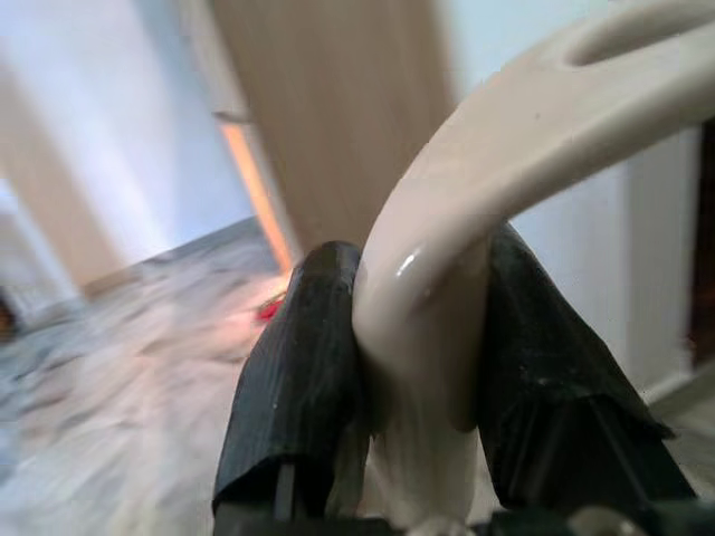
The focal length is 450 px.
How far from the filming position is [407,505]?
8.8cm

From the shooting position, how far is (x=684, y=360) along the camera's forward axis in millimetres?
912

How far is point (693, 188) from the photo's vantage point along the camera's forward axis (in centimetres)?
78.6

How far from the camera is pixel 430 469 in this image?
0.082 metres

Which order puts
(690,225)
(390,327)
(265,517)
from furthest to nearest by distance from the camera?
1. (690,225)
2. (265,517)
3. (390,327)

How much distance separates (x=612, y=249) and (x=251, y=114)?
0.732m

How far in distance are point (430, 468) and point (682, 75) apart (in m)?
0.079

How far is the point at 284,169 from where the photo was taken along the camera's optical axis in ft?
3.147

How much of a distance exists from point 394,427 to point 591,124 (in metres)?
0.063

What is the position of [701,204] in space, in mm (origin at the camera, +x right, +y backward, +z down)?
(618, -801, -103)

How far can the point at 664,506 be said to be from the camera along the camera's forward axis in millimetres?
83

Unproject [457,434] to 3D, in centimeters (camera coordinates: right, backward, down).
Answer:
(1.7, -7.6, 2.9)

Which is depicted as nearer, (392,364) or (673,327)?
(392,364)

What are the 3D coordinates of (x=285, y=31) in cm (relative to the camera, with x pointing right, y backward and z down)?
(-13.3, -86.3, -44.2)

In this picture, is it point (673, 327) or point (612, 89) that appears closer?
point (612, 89)

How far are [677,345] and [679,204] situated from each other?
297 mm

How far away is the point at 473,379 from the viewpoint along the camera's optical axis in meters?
0.069

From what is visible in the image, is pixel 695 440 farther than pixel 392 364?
Yes

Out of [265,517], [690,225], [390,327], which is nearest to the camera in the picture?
[390,327]

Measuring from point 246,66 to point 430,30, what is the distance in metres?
0.393

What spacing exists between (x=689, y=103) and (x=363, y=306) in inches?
2.46

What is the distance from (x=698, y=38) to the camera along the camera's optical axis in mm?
78

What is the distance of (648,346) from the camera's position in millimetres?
866
